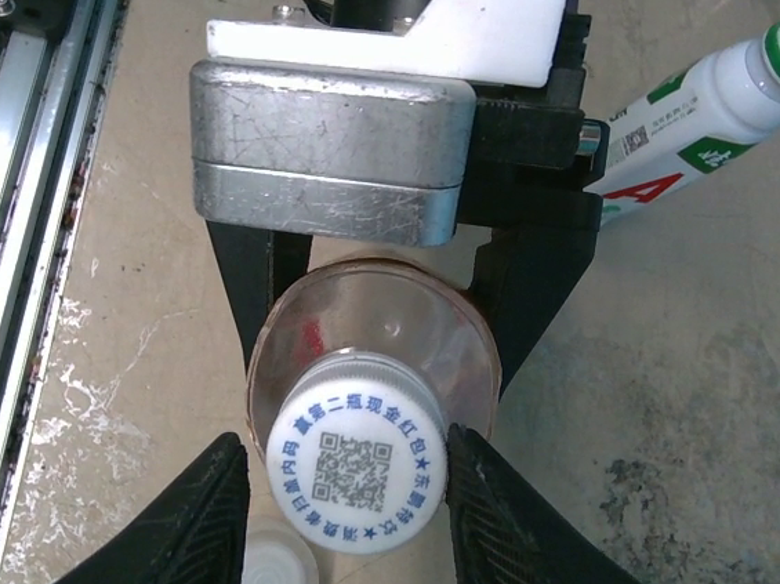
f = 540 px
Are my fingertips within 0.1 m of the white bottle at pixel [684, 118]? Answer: No.
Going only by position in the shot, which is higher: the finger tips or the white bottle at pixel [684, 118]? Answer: The white bottle at pixel [684, 118].
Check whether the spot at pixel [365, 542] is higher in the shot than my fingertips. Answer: No.
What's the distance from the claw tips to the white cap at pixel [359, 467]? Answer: 0.01 m.
